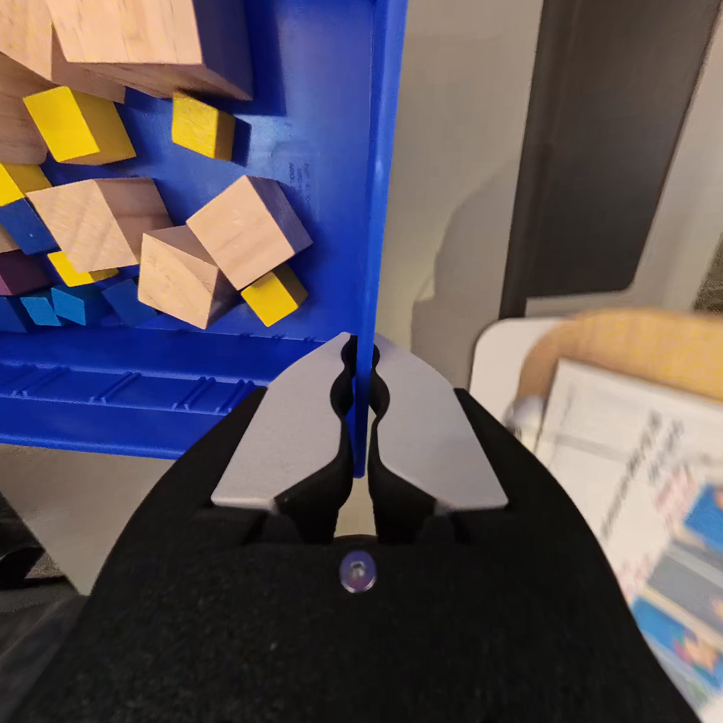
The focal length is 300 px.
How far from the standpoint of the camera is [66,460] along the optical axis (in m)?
0.346

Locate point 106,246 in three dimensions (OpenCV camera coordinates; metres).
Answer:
(-0.130, -0.059, 0.154)

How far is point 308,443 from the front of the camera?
76 mm

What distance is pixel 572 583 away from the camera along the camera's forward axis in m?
0.052

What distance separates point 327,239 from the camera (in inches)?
6.87

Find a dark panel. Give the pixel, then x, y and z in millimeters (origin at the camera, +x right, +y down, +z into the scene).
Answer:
(610, 148), at (189, -161, 230)

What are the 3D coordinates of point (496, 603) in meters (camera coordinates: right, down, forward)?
(0.020, 0.037, 0.046)

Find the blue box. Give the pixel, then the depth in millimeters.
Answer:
[340, 196], 163 millimeters

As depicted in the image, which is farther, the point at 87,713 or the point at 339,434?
the point at 339,434

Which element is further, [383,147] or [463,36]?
[463,36]

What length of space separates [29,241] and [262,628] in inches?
9.43

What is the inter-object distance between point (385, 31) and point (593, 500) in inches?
8.39

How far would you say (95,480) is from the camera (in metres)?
0.360

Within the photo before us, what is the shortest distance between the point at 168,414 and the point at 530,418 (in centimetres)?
19.8

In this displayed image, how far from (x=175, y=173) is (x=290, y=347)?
4.42 inches

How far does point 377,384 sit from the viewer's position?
99mm

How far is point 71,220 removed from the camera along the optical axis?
0.149 meters

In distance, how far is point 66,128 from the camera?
5.43 inches

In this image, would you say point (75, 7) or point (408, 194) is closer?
point (75, 7)
